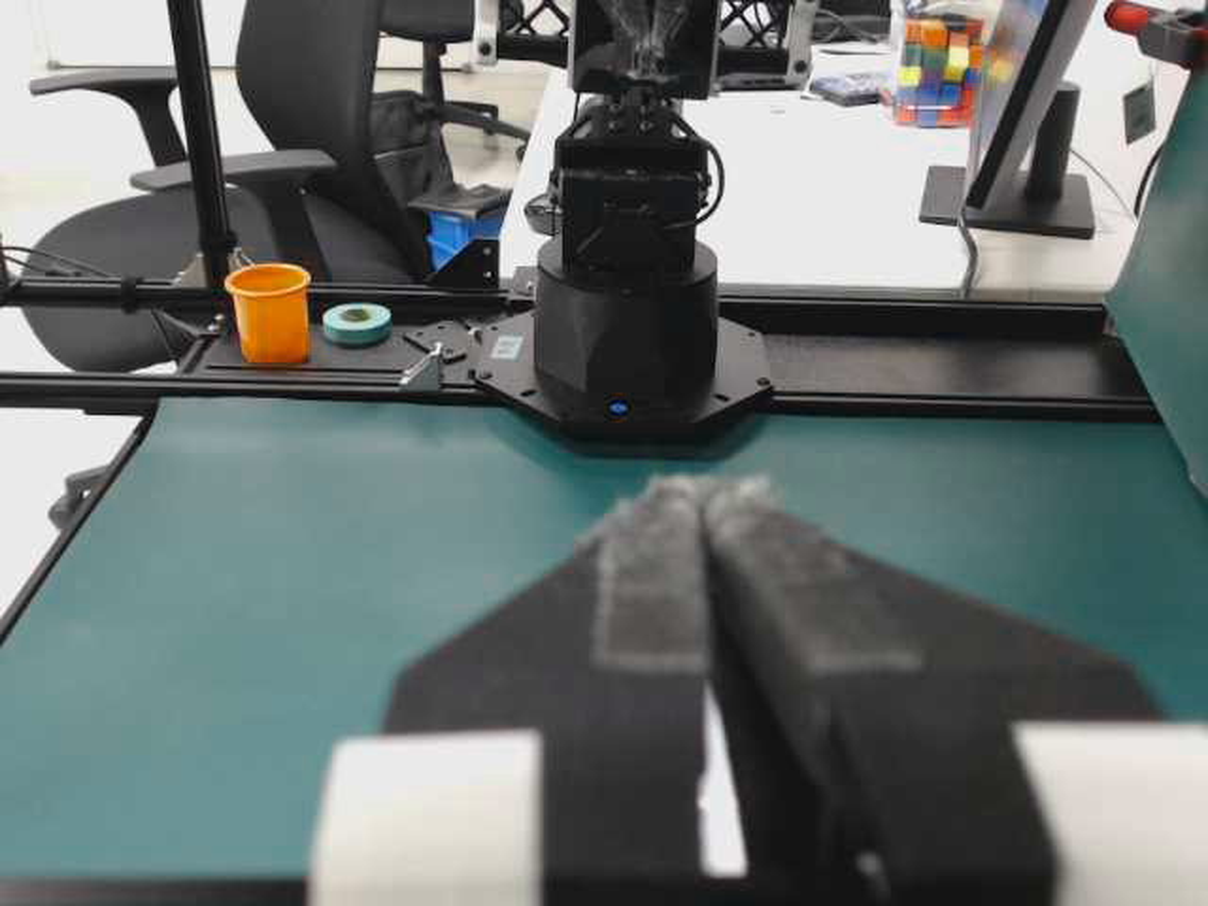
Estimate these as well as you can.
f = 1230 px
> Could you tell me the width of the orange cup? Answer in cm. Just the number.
5.1
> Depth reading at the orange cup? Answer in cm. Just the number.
85.6
